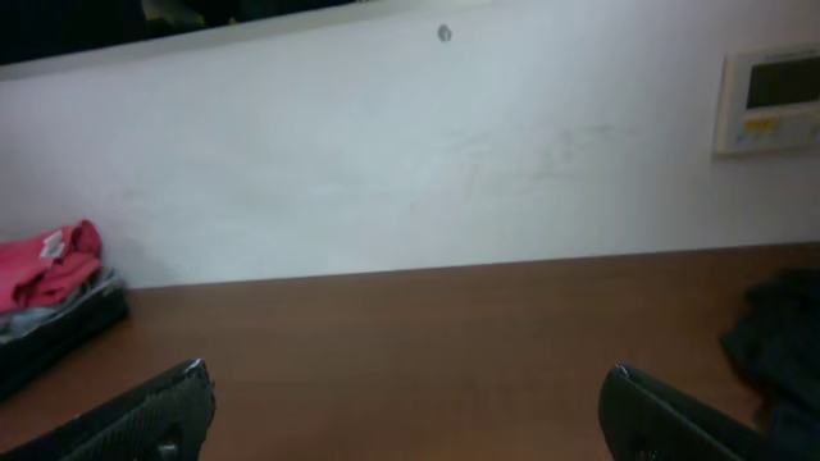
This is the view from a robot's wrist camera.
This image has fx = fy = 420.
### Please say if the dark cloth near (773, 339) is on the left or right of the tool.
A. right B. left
A.

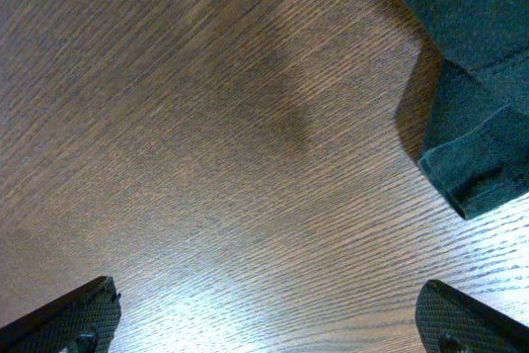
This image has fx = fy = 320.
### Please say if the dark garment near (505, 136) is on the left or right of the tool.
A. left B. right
B.

